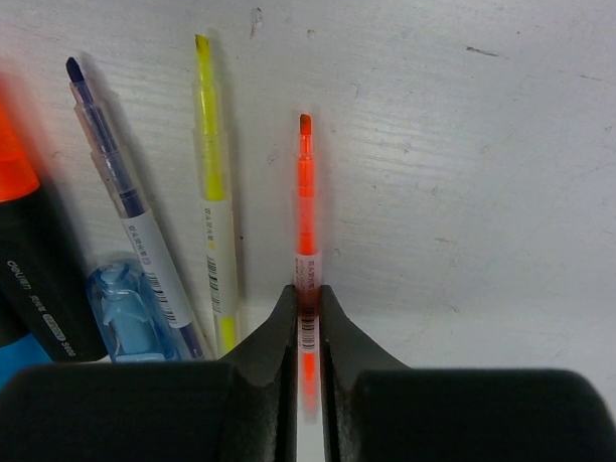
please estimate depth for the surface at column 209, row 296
15 centimeters.
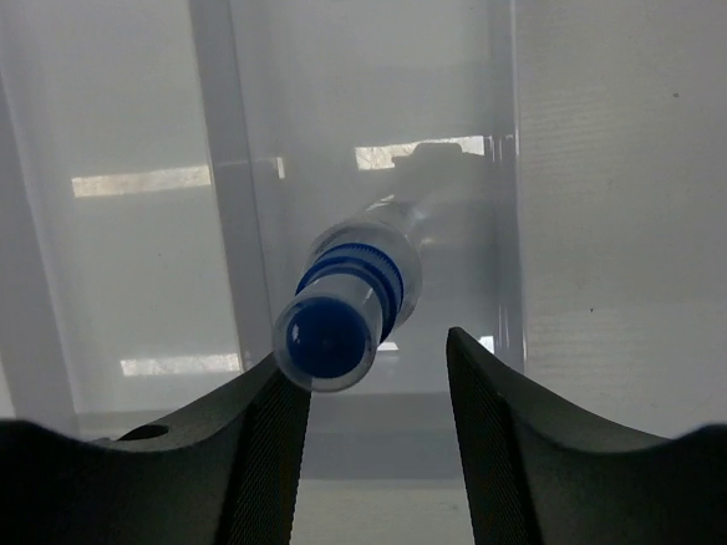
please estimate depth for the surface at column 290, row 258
21 centimeters.
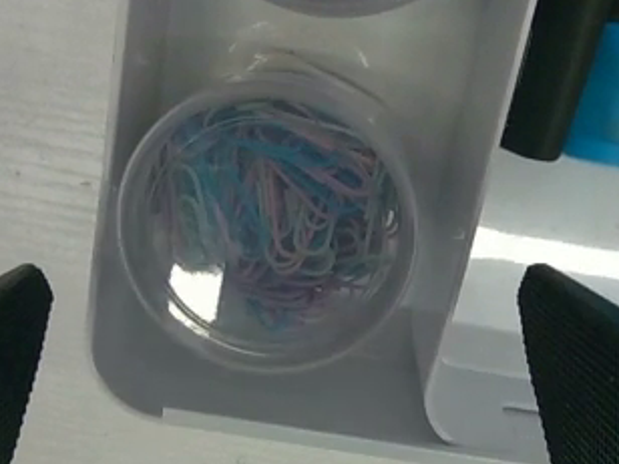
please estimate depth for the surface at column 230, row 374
19 centimeters.
